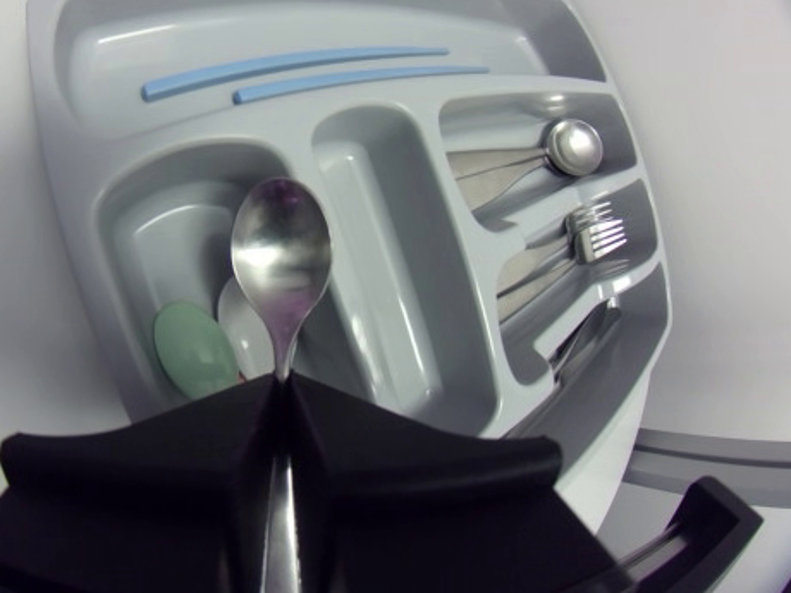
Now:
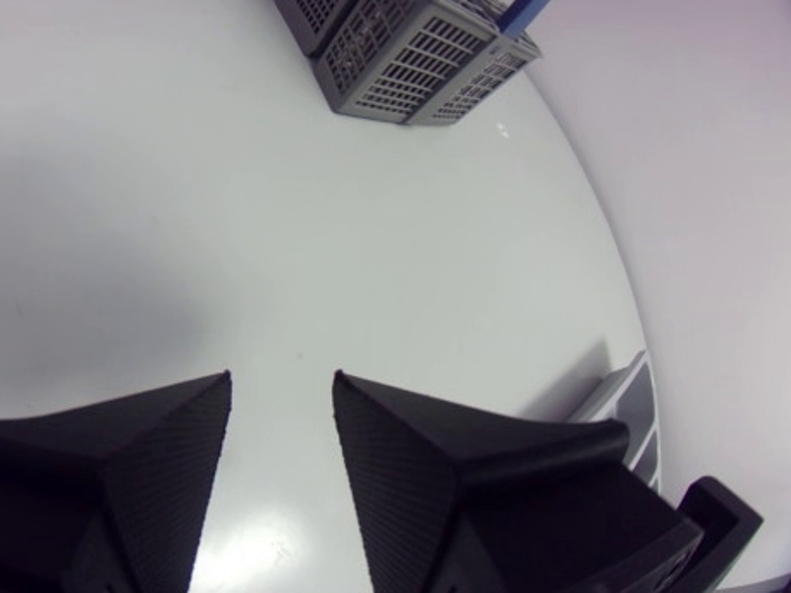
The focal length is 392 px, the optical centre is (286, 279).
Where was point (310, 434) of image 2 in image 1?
out of view
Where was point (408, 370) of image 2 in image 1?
out of view
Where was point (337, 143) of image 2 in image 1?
out of view
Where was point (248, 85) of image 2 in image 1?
out of view
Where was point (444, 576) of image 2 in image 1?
on the gripper
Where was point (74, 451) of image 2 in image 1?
on the gripper
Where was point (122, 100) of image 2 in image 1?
out of view
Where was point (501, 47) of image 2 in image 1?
out of view
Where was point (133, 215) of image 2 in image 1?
out of view
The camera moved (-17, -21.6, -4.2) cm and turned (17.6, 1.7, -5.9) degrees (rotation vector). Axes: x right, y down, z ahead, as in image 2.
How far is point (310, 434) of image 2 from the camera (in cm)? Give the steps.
In image 1: out of view, so can't triangulate
Estimated depth: about 18.2 cm
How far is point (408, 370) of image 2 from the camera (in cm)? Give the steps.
In image 1: out of view, so can't triangulate
Estimated depth: about 21.8 cm
